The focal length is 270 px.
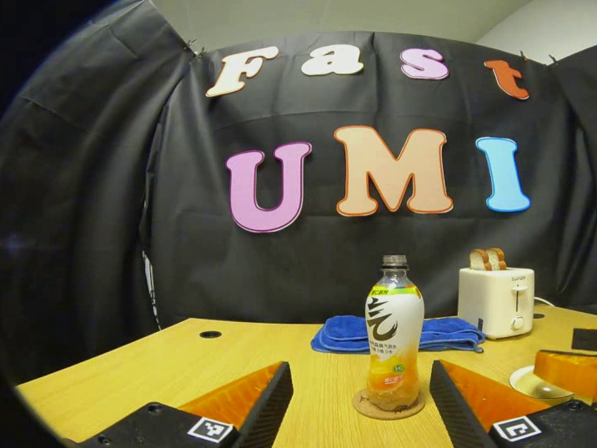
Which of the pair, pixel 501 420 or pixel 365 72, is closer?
pixel 501 420

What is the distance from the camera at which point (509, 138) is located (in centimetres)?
66.6

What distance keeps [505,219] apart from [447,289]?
324 mm

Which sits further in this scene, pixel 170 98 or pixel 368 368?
pixel 170 98

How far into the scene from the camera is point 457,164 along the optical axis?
0.68m

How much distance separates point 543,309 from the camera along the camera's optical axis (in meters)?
0.48

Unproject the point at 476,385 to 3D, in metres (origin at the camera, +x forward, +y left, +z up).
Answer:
(0.083, -0.080, -0.087)

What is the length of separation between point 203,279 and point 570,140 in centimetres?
140.7

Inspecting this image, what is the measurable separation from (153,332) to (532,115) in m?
1.58

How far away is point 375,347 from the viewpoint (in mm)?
227

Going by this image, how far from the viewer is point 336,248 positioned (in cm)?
69.5

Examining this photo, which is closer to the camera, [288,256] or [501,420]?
[501,420]

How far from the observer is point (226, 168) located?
801mm

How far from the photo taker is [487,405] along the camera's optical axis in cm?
6.4

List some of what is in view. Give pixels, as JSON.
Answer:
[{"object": "water bottle", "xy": [395, 333]}]

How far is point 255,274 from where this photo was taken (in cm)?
72.7

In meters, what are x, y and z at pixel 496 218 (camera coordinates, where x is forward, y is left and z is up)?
(0.641, -0.587, 0.035)

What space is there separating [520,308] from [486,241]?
0.33 meters
